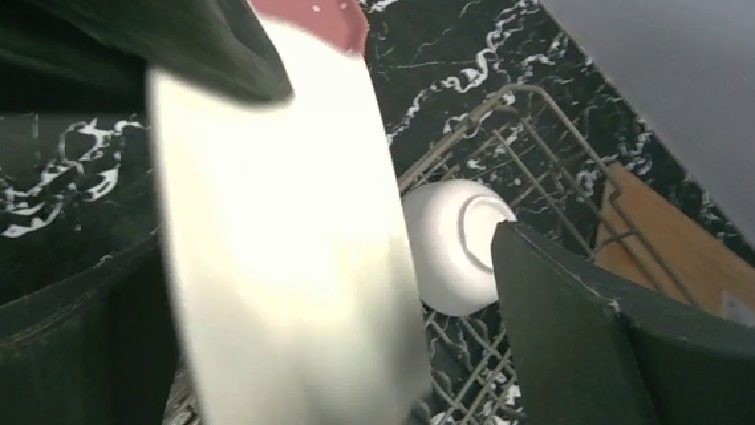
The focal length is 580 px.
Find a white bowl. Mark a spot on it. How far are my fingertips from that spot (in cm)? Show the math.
Where the fingertips would meet: at (345, 232), depth ≈ 14.9 cm
White bowl: at (455, 211), depth ≈ 43.5 cm
Ahead = object depth − fingertip depth = 43.5 − 14.9 = 28.6 cm
Right of the fingertips ≈ 8.0 cm
Down from the fingertips ≈ 2.1 cm
Distance = √(ahead² + right² + down²) = √(28.6² + 8.0² + 2.1²) = 29.8 cm
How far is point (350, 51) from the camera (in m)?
0.519
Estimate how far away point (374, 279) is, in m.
0.123
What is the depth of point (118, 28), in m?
0.071
